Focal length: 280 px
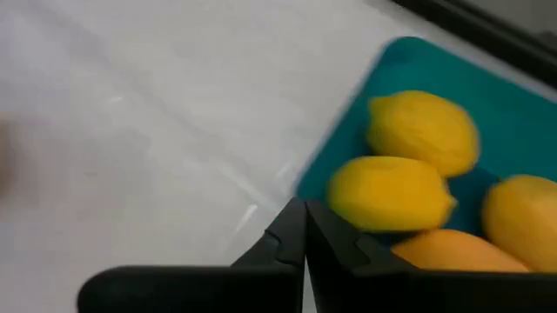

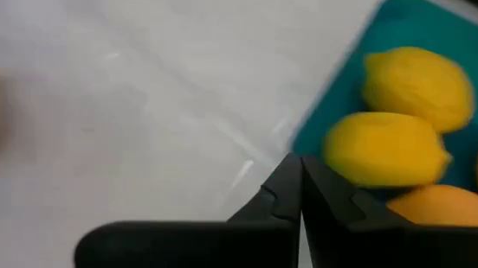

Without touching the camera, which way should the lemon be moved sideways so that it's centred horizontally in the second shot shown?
left
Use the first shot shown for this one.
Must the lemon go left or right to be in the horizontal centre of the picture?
left
